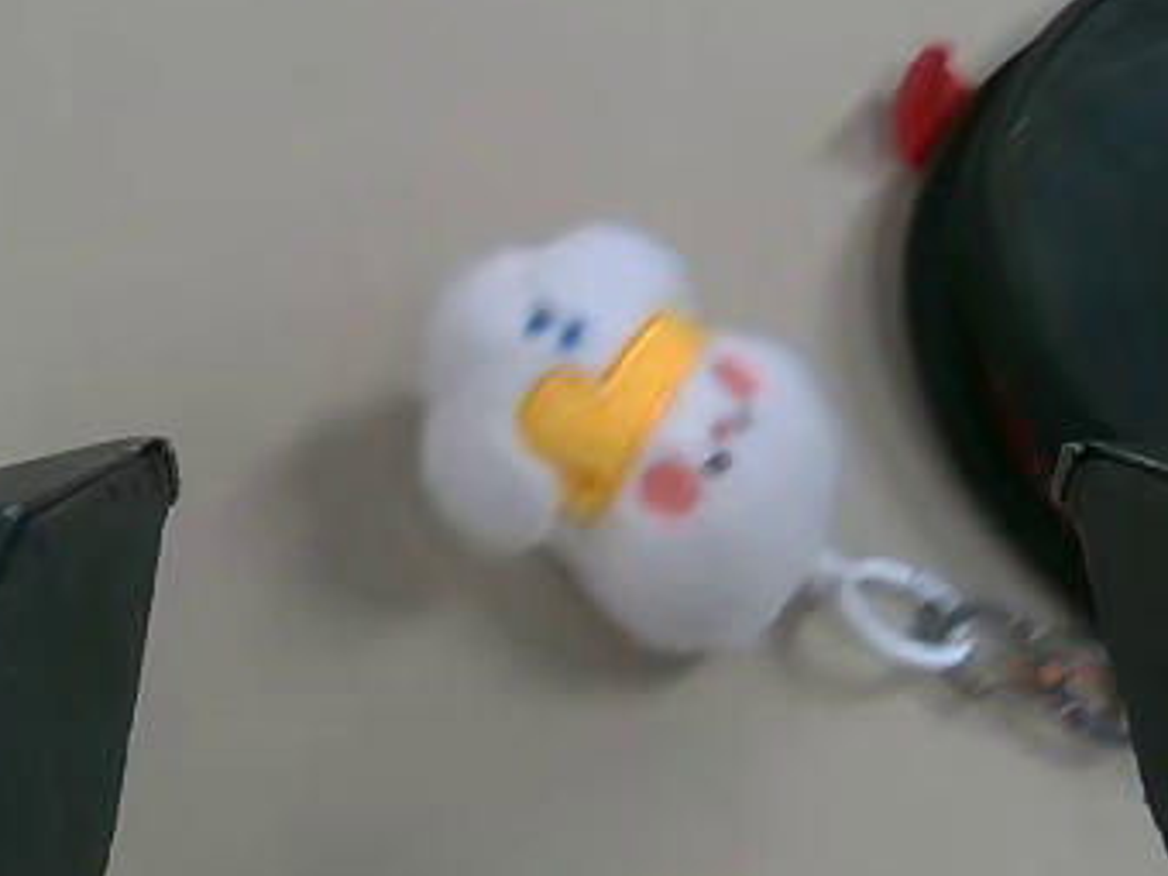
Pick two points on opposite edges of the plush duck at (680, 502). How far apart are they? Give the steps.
True size: about 4.5 cm
Edge pixels: (599, 599), (800, 360)
Apparent size = sqrt((800 - 599)^2 + (599 - 360)^2) = 312 px
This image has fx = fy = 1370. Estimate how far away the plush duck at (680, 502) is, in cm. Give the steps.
Distance = focal length * true size / apparent size = 1370 * 4.5 / 312 = 19.8 cm
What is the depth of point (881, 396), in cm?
22.2
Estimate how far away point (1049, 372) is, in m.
0.210
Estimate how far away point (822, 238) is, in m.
0.239
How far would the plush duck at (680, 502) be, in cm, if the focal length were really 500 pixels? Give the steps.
Distance = focal length * true size / apparent size = 500 * 4.5 / 312 = 7.2 cm
